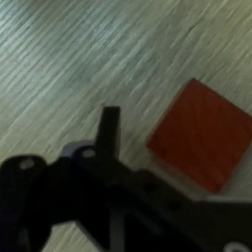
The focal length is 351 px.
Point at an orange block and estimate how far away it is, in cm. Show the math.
Location: (204, 136)
Opposite edges: (164, 113), (239, 161)
Size in pixels = sqrt((239 - 164)**2 + (161 - 113)**2) = 89 px
Physical size ~ 4.4 cm
Distance from the camera = focal length * physical size / size in pixels = 351 * 4.4 / 89 = 17.4 cm
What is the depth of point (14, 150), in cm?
19.6
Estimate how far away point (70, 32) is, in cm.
20.4
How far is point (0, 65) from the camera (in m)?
0.201
